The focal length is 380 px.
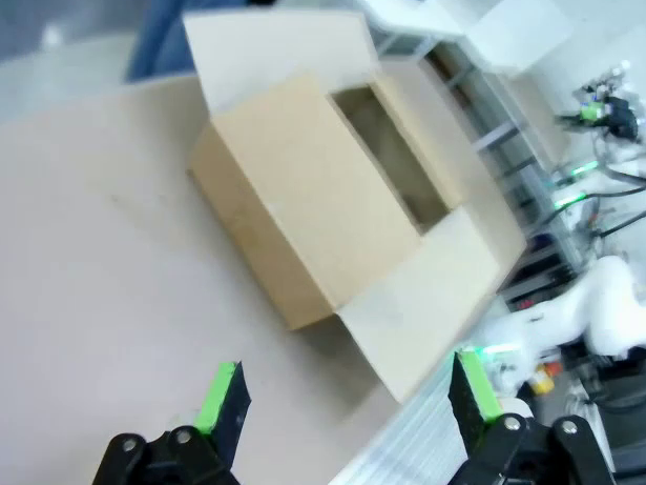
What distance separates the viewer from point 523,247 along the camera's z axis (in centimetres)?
90.9

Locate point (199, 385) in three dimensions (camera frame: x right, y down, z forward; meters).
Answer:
(-0.133, 0.152, 0.374)

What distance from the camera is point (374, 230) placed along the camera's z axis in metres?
0.401

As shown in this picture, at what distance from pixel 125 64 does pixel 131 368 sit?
148.8cm

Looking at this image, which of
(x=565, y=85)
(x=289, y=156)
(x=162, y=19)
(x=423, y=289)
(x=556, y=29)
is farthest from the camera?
(x=565, y=85)

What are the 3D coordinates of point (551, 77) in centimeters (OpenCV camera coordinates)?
(192.4, -139.5, 259.7)

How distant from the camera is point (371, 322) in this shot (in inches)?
16.16

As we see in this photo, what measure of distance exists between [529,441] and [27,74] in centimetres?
174.1

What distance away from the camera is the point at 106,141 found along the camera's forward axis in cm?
41.2

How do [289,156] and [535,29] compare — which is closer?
[289,156]

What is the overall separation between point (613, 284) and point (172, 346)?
2.741ft

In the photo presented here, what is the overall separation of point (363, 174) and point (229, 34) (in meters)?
0.235

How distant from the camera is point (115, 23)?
1392 millimetres

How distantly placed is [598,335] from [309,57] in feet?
2.557

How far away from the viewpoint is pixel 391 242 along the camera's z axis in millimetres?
402

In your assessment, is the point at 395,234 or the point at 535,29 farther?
the point at 535,29

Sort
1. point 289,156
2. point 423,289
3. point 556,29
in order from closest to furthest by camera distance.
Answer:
point 289,156 → point 423,289 → point 556,29

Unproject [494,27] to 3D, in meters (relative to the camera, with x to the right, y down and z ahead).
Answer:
(0.967, -1.214, 1.769)

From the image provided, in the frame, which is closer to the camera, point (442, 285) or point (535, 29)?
point (442, 285)

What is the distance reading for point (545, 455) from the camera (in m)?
0.080

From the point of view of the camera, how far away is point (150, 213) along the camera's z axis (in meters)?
0.416

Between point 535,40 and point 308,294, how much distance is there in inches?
82.57

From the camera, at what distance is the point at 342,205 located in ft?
1.308
